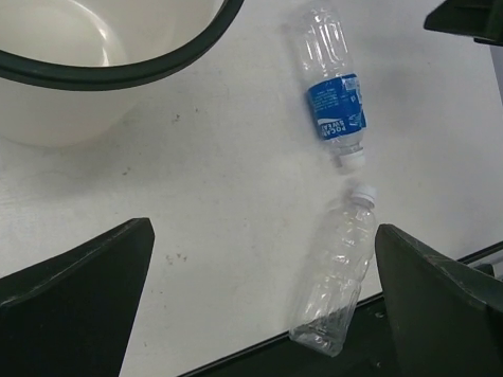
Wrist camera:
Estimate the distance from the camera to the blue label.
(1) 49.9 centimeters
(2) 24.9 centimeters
1
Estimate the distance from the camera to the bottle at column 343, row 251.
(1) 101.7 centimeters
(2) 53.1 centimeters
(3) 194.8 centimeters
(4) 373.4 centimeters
2
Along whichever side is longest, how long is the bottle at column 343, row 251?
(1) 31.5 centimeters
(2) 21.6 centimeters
2
